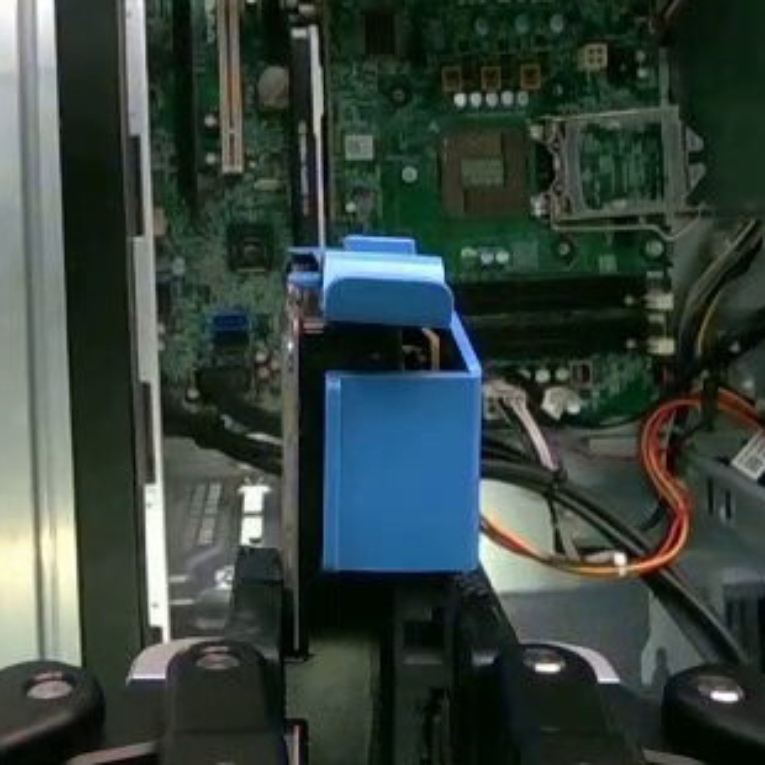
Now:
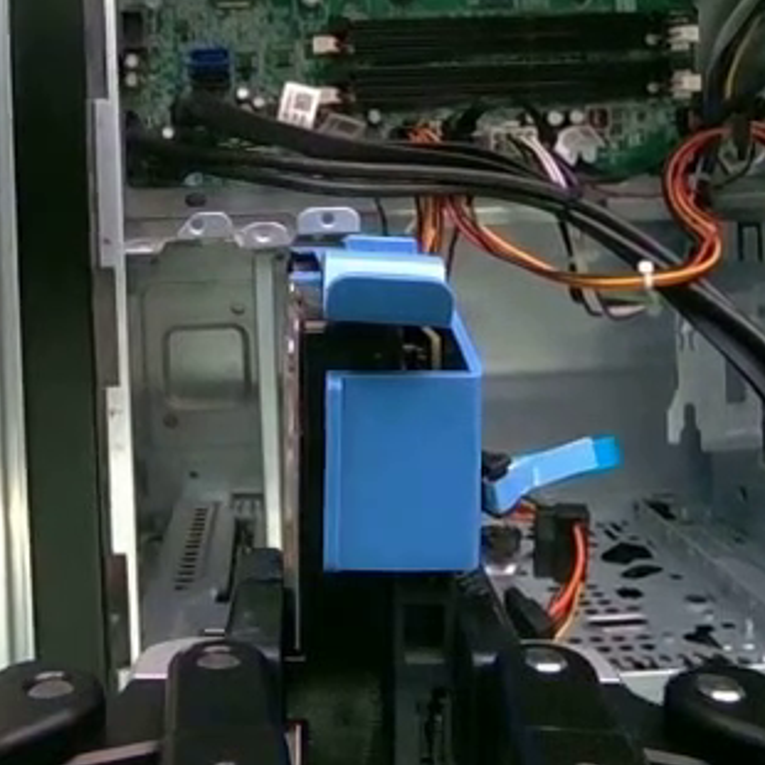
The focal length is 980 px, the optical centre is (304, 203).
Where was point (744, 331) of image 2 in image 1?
[706, 620]
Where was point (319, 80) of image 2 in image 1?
hidden
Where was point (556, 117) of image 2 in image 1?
[543, 374]
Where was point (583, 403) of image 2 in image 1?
[568, 618]
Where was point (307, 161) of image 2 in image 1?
hidden
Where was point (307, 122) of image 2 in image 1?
hidden
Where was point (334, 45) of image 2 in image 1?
hidden
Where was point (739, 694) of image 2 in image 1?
on the gripper
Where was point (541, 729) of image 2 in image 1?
on the gripper
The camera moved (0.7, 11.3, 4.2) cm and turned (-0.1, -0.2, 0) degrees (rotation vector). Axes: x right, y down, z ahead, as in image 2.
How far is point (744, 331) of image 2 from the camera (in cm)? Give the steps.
In image 1: (706, 620)
Lens distortion: small
Corrected for the turn = (706, 620) rotated by (0.1, 0.2, 0) degrees = (710, 619)
Parallax in y = 619 - 331 = 288 px
Pixels from centre = 619 - 203 = 416 px
Depth = (focal length * move down - pixels from centre * move ahead) / parallax = (980 * 11.3 - 416 * 4.2) / 288 = (11074 - 1747.2) / 288 = 9326.8 / 288 = 32.4 cm
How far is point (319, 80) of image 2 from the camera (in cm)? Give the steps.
In image 1: hidden, so can't triangulate
Depth: about 40.9 cm
